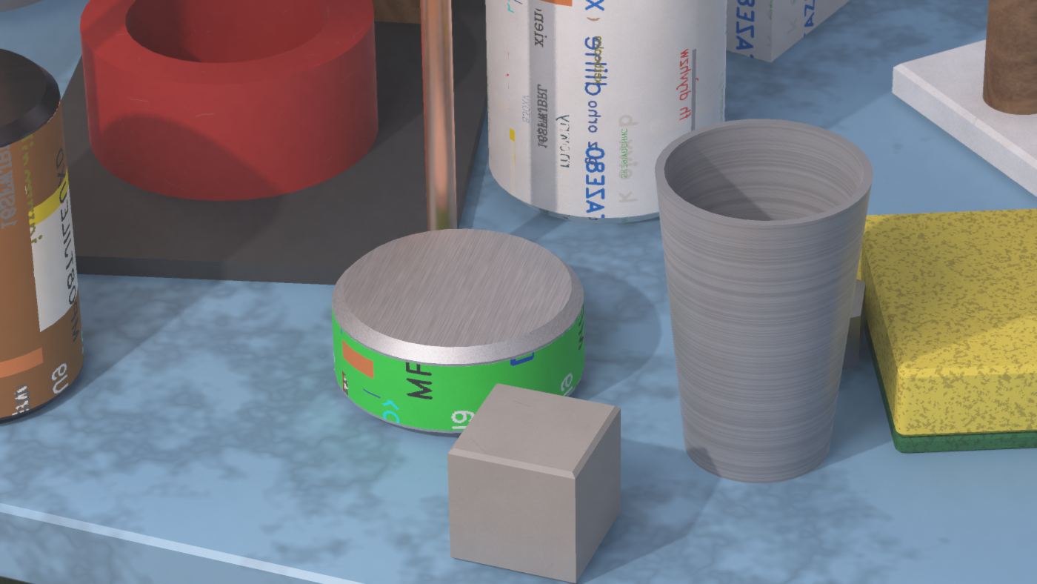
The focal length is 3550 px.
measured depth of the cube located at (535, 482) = 109 centimeters.
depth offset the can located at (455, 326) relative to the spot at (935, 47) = -24 centimeters.
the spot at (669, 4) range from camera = 125 centimeters.
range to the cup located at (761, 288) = 110 centimeters.
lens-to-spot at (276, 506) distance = 114 centimeters.
